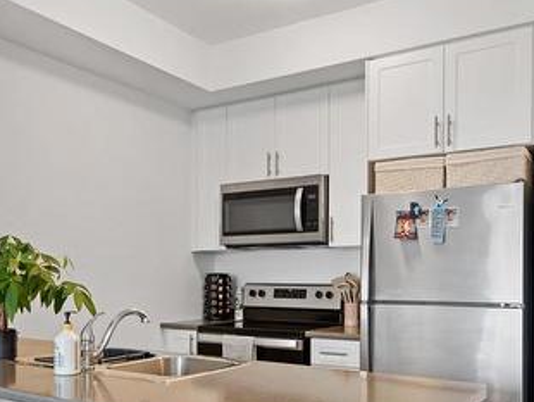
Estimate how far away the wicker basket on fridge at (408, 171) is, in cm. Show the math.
Endpoints: (370, 176), (446, 170)
Real size ~ 37.2 cm
Apparent size = sqrt((446 - 370)**2 + (176 - 170)**2) = 76 px
Focal length ~ 610 px
Distance from the camera = focal length * real size / apparent size = 610 * 37.2 / 76 = 298.6 cm
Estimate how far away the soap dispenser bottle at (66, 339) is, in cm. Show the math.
Endpoints: (66, 310), (66, 375)
Real size ~ 21.0 cm
Apparent size = 375 - 310 = 65 px
Distance from the camera = focal length * real size / apparent size = 610 * 21.0 / 65 = 197.1 cm
